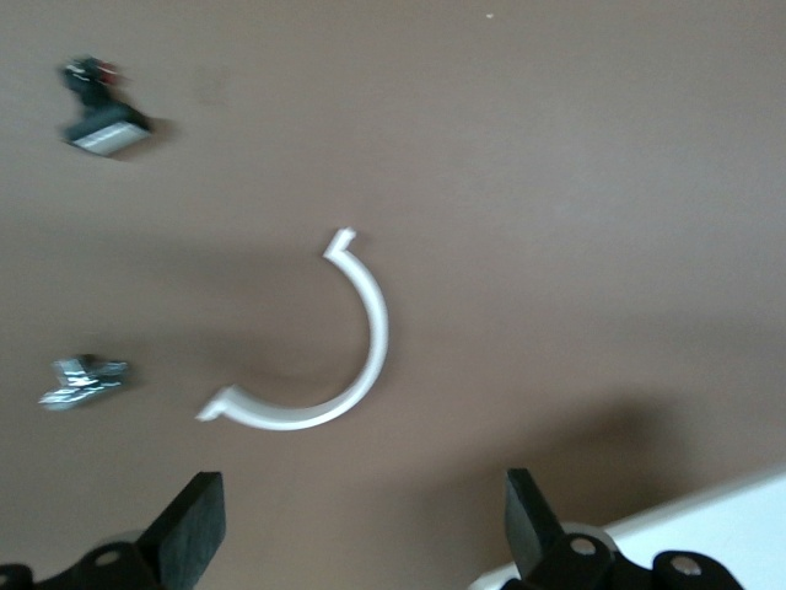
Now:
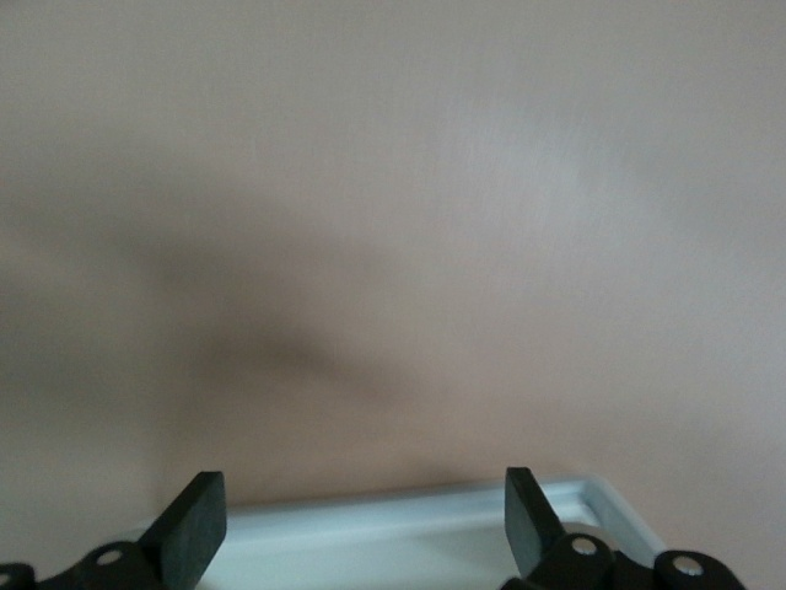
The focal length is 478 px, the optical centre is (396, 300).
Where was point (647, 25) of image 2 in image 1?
[719, 299]
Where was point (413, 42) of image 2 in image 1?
[589, 354]
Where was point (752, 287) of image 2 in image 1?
out of view
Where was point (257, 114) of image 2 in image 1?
[512, 417]
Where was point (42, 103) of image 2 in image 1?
[399, 449]
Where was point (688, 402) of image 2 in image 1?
out of view
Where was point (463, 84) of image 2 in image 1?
[622, 364]
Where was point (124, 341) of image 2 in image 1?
[463, 556]
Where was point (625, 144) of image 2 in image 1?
[726, 362]
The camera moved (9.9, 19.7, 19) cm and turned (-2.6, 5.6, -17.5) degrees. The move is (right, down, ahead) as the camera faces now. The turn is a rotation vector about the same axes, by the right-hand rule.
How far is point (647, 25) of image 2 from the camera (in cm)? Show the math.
Same point in image 1: (719, 299)
Lens distortion: small
Corrected for the turn = (719, 299) rotated by (2.6, -5.6, 17.5) degrees = (644, 363)
Shift in y = 363 - 25 = 338 px
Pixels from centre = 363 - 300 = 63 px
Depth = (focal length * move down - pixels from centre * move ahead) / shift = (478 * 19.7 - 63 * 19) / 338 = (9416.6 - 1197) / 338 = 8219.6 / 338 = 24.3 cm
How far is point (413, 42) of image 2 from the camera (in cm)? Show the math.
Same point in image 1: (589, 354)
Lens distortion: small
Corrected for the turn = (589, 354) rotated by (2.6, -5.6, 17.5) degrees = (516, 378)
Shift in y = 378 - 42 = 336 px
Pixels from centre = 378 - 300 = 78 px
Depth = (focal length * move down - pixels from centre * move ahead) / shift = (478 * 19.7 - 78 * 19) / 336 = (9416.6 - 1482) / 336 = 7934.6 / 336 = 23.6 cm
